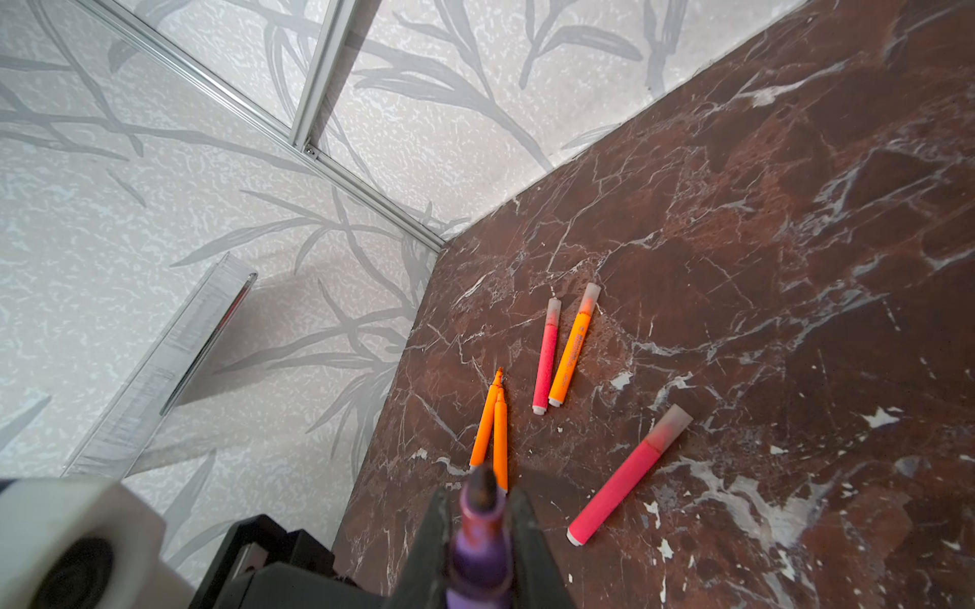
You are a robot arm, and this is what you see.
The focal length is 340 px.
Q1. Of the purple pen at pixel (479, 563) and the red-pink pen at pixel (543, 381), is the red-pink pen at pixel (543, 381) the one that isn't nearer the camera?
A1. yes

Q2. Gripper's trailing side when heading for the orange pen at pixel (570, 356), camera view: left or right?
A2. left

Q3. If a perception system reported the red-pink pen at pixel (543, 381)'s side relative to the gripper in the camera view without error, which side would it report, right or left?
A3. right

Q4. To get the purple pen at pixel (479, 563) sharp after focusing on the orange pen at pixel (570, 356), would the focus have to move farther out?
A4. no

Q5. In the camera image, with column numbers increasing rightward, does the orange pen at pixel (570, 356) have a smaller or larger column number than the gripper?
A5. larger

